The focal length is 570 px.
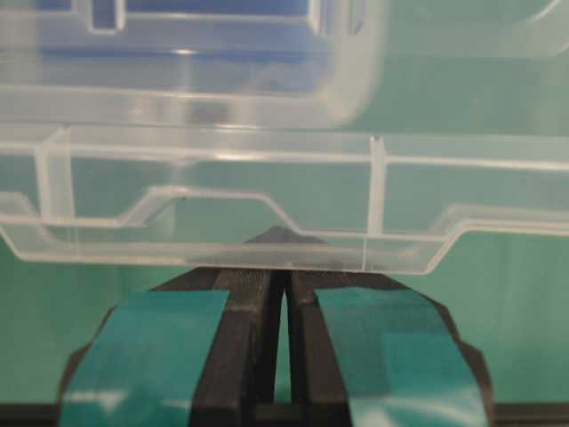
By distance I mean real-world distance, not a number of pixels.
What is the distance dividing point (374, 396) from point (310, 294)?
31 mm

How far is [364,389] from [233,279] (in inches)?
1.50

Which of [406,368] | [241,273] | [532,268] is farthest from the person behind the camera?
[532,268]

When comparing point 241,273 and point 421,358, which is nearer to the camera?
point 421,358

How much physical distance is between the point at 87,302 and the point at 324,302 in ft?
1.04

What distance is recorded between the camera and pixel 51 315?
37.8cm

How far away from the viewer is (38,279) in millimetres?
370

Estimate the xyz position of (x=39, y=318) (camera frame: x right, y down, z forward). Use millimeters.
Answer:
(-158, 74, 379)

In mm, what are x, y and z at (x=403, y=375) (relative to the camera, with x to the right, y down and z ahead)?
(16, 20, 69)

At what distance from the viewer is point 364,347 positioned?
0.249ft

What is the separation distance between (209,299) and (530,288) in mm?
329

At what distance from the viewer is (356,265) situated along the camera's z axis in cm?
11.5

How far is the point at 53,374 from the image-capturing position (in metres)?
0.39

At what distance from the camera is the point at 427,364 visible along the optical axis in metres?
0.07

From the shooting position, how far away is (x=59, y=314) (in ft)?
1.24

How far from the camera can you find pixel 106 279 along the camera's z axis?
367 millimetres

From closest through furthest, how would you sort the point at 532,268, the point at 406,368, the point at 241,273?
the point at 406,368
the point at 241,273
the point at 532,268

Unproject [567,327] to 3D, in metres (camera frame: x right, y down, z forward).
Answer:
(0.194, 0.078, 0.371)

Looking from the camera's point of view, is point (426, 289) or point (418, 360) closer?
point (418, 360)

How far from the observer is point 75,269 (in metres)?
0.36

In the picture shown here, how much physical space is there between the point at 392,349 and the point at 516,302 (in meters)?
0.33

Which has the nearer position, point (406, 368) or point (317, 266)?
point (406, 368)

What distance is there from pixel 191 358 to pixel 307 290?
0.098 feet
